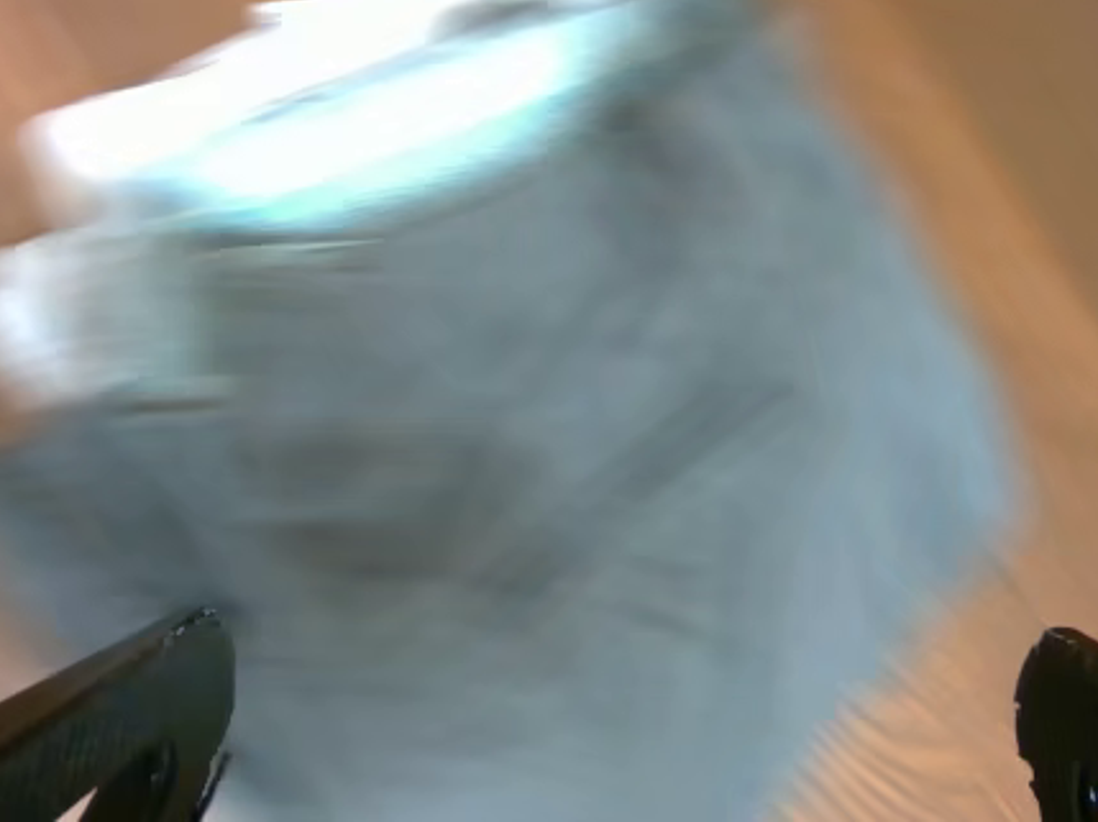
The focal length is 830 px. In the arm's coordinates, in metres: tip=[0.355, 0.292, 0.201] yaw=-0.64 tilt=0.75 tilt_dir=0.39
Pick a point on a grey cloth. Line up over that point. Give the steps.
Grey cloth: at (582, 498)
Where the gripper would land: (359, 554)
Offset right in the image ≈ 0.082 m
Offset up in the image ≈ 0.021 m
Image right, in the arm's axes = (cos(yaw), sin(yaw)) = (cos(-0.64), sin(-0.64)) = (0.802, -0.597)
Image up, in the arm's axes = (-sin(yaw), cos(yaw)) = (0.597, 0.802)
Move = offset right × image right + offset up × image up = 0.082 × (0.802, -0.597) + 0.021 × (0.597, 0.802) = (0.078, -0.032) m
New position = tip + move = (0.355, 0.292) + (0.078, -0.032) = (0.433, 0.260) m
Distance to move = √(0.078² + (-0.032)²) = 0.084 m
Lined up before moving (within 0.02 m)? 0.084 ≥ 0.02, so no
